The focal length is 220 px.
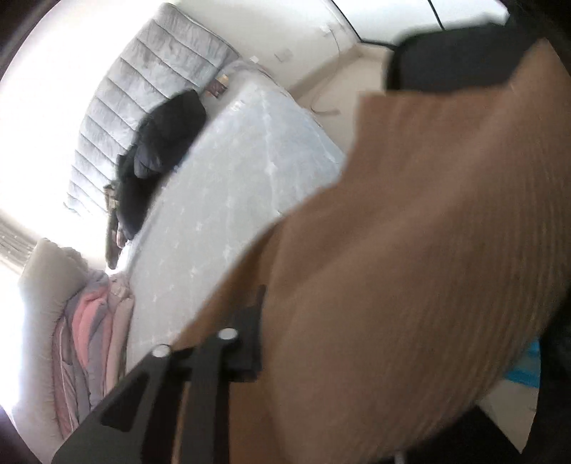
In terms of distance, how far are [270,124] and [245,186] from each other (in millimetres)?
133

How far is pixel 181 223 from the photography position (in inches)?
15.69

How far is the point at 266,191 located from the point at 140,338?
1.328 feet

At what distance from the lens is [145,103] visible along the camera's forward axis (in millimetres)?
885

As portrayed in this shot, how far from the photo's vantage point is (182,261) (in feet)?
1.081

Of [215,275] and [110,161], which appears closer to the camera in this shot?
[215,275]

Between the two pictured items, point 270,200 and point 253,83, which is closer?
point 270,200

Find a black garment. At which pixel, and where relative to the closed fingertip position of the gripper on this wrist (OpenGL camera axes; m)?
(156,150), offset (-0.442, 0.337, -0.475)

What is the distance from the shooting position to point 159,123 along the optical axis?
0.569m

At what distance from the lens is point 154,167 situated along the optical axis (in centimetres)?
63.3

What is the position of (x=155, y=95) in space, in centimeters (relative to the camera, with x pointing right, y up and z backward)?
(-73.4, 80.5, -86.6)

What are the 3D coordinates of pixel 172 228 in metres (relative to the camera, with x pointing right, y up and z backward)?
(-0.246, 0.024, -0.425)

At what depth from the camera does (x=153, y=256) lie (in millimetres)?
452

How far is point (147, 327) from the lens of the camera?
1.138 ft

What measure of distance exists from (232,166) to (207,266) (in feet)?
0.571

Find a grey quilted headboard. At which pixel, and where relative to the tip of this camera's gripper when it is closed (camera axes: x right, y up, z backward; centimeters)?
[150,89], offset (-76.6, 87.2, -70.1)

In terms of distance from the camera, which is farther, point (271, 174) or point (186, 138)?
point (186, 138)

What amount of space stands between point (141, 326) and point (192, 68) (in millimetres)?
1175

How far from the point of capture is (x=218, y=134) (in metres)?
0.490
